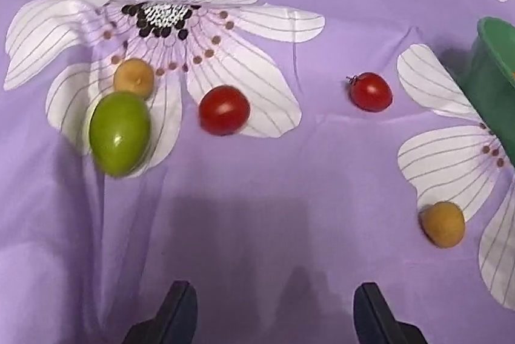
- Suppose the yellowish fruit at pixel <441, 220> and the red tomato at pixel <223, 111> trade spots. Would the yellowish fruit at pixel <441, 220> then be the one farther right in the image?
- no
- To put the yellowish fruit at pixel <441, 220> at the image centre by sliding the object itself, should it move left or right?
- left
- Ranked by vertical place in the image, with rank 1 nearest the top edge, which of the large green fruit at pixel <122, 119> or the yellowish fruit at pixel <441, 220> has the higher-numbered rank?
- the yellowish fruit
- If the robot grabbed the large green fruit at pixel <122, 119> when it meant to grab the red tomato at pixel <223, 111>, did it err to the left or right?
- left
